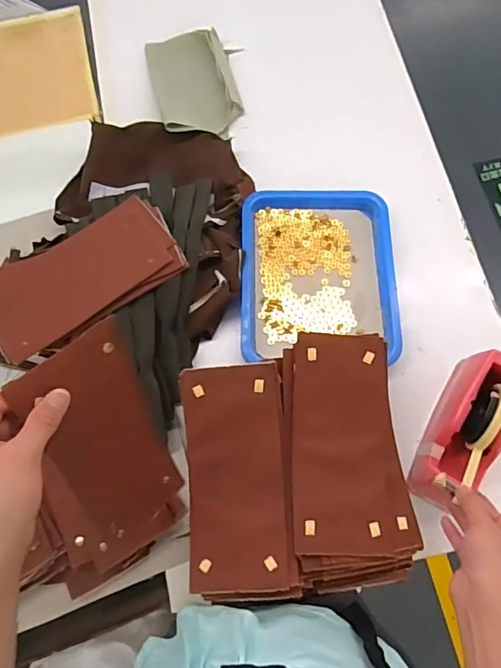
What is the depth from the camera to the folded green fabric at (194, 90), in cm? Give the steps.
Edge pixels: (194, 30), (226, 139)
Real size across the view ≈ 19.5 cm
Size in the image = √((226 − 194)² + (139 − 30)²) = 114 px
Focal length ≈ 490 px
Distance = focal length × real size / size in the image = 490 × 19.5 / 114 = 83.8 cm
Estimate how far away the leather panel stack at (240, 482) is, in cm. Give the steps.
Edge pixels: (225, 367), (246, 601)
Real size across the view ≈ 27.8 cm
Size in the image = √((246 − 225)² + (601 − 367)²) = 235 px
Distance = focal length × real size / size in the image = 490 × 27.8 / 235 = 58.0 cm
